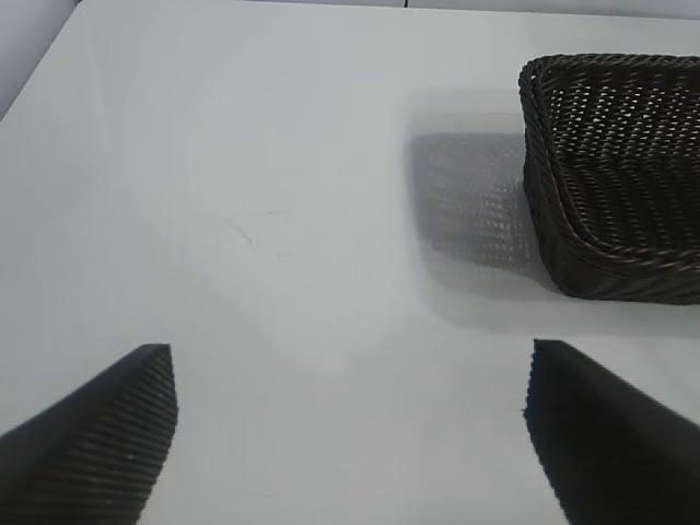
Relative to the camera, the point at (529, 45) sits at a depth of 63 centimetres.
The nearer to the camera, of the point at (593, 324) and the point at (310, 177), is the point at (593, 324).
From the lens, the point at (76, 405) is about 9 centimetres away.
As the crow flies, the point at (593, 324) to the point at (76, 405) is 39 centimetres.
In the real scene, the point at (529, 45) and the point at (195, 423) are separated by 52 centimetres, point to point.
Between the point at (667, 19) and the point at (461, 393), the one more in the foreground is the point at (461, 393).
The vector from the point at (310, 177) to the point at (461, 393) has a length of 22 centimetres.
The point at (195, 423) sits 35 centimetres from the camera.
